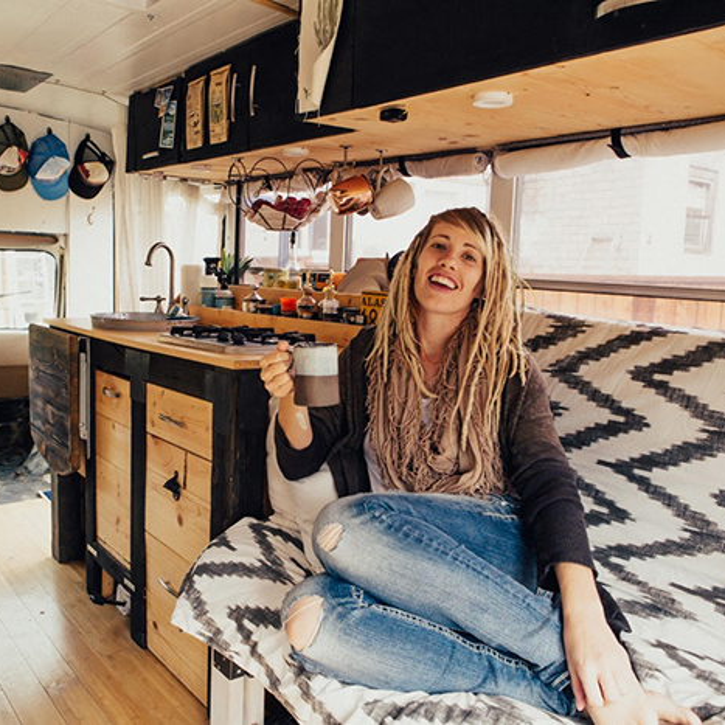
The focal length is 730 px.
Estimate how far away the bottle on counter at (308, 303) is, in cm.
294.7
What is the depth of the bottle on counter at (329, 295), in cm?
279.7
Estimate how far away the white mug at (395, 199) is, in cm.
283.4
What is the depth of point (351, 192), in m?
2.838
